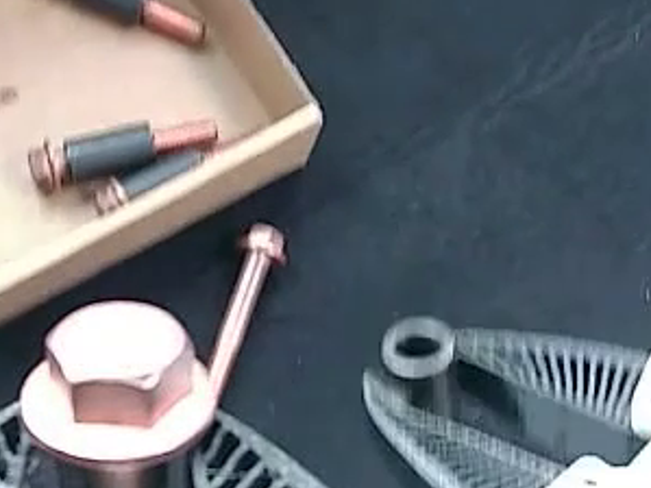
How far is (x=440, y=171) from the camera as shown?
17.32 inches

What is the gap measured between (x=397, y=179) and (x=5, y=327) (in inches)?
6.96

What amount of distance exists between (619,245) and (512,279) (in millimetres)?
52

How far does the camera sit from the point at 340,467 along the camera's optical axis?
0.376 meters

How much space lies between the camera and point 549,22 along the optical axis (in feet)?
1.594

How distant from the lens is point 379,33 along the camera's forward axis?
1.522ft

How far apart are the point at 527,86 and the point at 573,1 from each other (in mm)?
57

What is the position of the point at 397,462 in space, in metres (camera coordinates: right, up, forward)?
(0.027, -0.083, 0.381)

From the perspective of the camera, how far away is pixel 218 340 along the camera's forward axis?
38.5 cm

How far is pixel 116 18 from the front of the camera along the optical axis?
433 millimetres

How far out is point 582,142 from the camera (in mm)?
461

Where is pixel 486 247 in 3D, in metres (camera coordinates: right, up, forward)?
(0.067, -0.002, 0.428)

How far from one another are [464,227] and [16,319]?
191 millimetres

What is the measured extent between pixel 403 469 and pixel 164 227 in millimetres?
133

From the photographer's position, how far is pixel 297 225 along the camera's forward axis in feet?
1.360

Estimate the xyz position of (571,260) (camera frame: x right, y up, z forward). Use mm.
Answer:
(103, -7, 434)

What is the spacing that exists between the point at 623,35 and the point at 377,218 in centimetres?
16.0

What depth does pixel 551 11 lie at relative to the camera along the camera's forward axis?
0.489 meters
